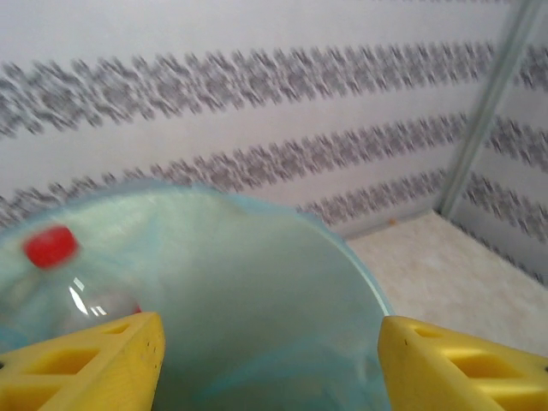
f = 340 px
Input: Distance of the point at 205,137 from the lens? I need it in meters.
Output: The depth is 0.460 m.
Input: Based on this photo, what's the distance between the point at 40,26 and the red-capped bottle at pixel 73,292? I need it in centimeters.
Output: Straight line: 25.6 cm.
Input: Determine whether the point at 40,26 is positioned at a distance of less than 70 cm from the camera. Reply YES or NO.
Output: YES.
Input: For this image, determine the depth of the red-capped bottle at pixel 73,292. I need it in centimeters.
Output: That's 25.6 cm.
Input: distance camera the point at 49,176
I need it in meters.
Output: I'd say 0.392 m.
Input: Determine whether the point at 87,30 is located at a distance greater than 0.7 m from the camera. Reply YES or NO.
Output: NO.
